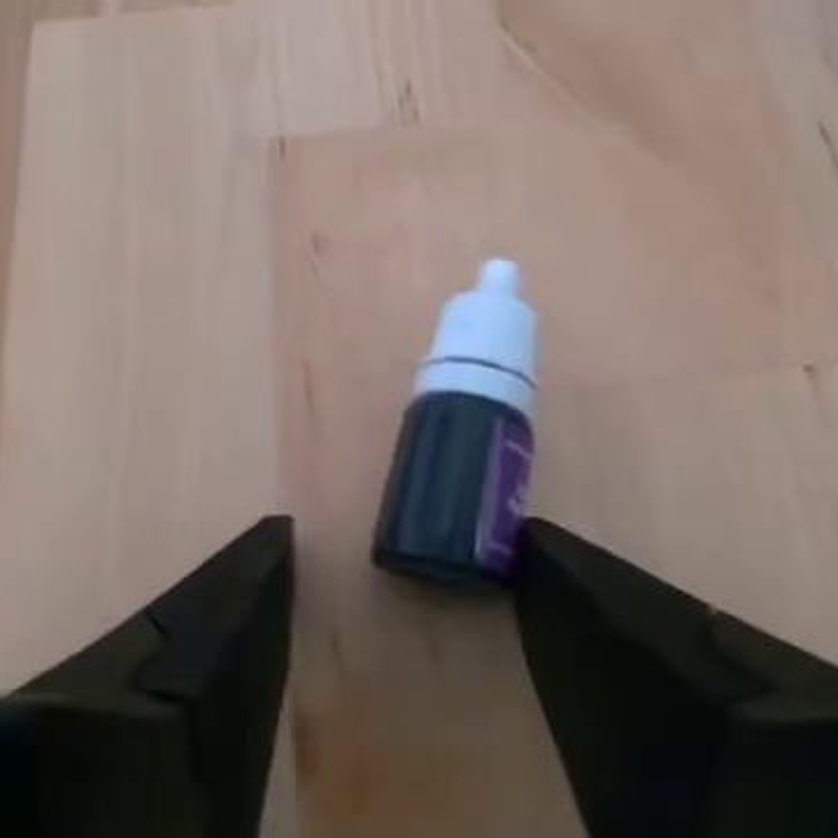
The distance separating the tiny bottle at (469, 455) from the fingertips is 22 millimeters.
